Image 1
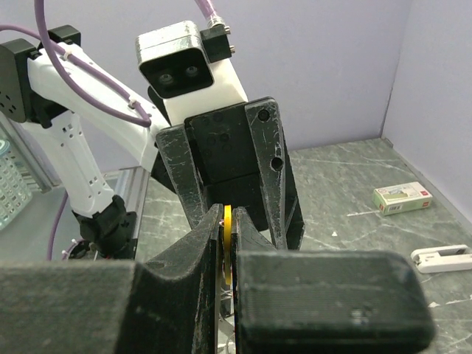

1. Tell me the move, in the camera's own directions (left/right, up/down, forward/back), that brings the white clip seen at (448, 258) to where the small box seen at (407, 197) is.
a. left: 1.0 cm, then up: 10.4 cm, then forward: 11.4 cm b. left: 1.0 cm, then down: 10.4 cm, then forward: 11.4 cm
a
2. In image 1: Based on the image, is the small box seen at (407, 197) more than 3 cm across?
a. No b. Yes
b
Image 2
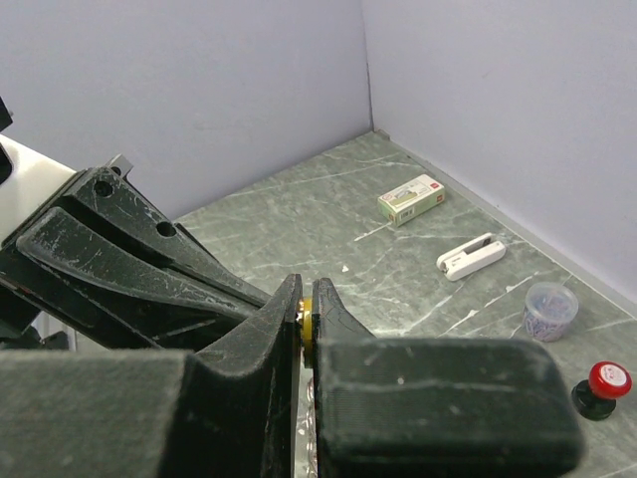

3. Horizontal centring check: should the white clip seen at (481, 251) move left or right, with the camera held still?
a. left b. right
a
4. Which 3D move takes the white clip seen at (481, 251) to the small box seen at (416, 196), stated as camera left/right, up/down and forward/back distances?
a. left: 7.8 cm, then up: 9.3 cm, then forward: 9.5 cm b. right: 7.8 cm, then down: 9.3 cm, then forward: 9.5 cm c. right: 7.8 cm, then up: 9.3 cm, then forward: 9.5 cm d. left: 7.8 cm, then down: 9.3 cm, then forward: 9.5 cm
a
